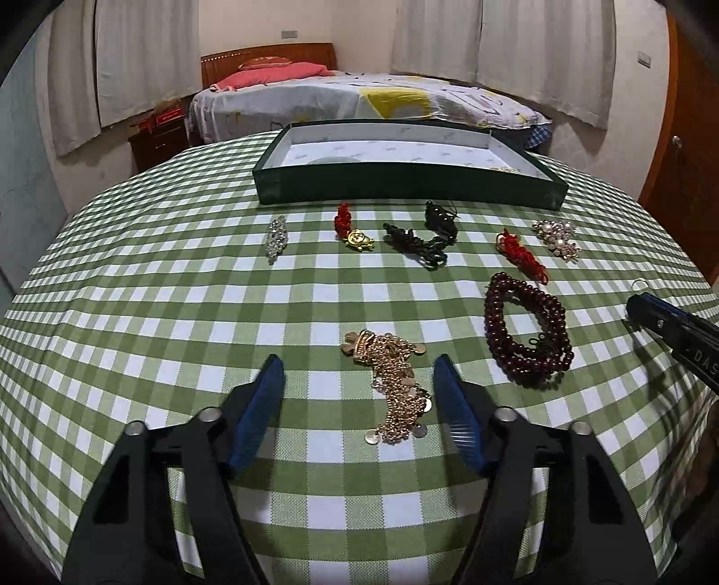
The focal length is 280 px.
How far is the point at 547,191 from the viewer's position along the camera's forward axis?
234mm

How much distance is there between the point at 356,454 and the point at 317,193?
0.677ft

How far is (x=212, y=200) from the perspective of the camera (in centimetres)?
25.2

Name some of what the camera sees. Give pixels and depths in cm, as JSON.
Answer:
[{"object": "checked table", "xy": [180, 315], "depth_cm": 14.5}]

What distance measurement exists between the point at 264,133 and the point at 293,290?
410mm

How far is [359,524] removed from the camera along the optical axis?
0.076 metres

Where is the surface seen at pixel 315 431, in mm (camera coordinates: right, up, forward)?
(-19, -58, 104)

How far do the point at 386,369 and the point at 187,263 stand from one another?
163 millimetres

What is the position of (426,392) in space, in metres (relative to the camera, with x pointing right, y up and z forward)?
(0.030, -0.045, 0.116)

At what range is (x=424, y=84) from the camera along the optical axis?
3.323 feet

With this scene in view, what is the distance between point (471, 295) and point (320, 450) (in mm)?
121

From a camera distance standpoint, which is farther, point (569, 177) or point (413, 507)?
point (569, 177)

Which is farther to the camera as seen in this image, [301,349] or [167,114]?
[167,114]

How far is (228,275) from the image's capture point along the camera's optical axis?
0.170 meters

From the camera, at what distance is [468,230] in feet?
0.691

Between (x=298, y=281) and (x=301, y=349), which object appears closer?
(x=301, y=349)

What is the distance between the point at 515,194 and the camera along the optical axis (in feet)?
0.787

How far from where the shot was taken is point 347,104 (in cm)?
52.5
